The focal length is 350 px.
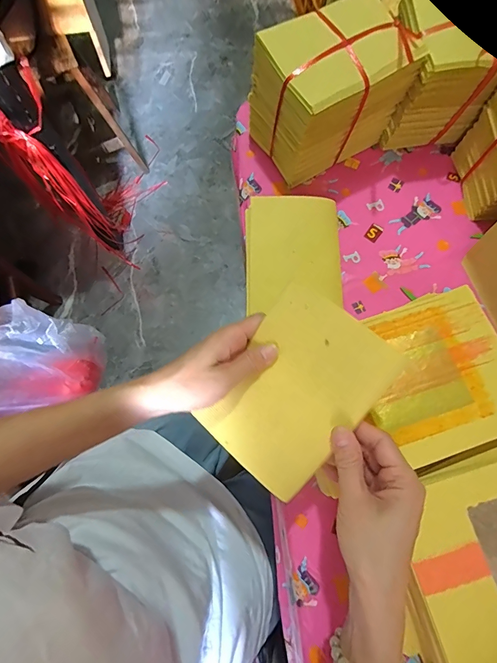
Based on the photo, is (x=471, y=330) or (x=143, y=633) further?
(x=471, y=330)

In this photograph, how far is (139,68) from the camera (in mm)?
1529

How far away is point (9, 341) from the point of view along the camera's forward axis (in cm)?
60.9

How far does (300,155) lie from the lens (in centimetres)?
45.3

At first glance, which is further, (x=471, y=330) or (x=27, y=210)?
(x=27, y=210)

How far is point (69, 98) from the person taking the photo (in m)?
1.357

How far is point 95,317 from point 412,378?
1.137 metres

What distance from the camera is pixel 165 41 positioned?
1.554 metres

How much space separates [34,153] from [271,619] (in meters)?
1.033

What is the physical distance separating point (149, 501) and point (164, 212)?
1122 millimetres

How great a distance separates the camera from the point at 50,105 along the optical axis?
1345 millimetres

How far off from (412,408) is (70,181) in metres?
0.965

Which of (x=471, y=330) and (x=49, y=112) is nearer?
(x=471, y=330)

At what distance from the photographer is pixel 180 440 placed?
0.605 meters

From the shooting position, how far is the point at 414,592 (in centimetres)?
32.0

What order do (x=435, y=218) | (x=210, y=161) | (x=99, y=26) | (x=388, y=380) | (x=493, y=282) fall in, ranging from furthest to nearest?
(x=210, y=161)
(x=99, y=26)
(x=435, y=218)
(x=493, y=282)
(x=388, y=380)

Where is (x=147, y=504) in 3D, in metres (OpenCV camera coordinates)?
(-0.144, 0.246, 0.508)

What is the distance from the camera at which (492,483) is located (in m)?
0.349

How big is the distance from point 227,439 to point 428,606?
22.5cm

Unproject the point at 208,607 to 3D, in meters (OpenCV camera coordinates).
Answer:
(-0.048, 0.329, 0.428)

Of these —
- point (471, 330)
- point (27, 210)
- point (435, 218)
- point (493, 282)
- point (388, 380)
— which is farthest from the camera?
point (27, 210)

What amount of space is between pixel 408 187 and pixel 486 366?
0.926 feet

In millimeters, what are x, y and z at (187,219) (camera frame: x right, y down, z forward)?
(-235, -431, 1363)
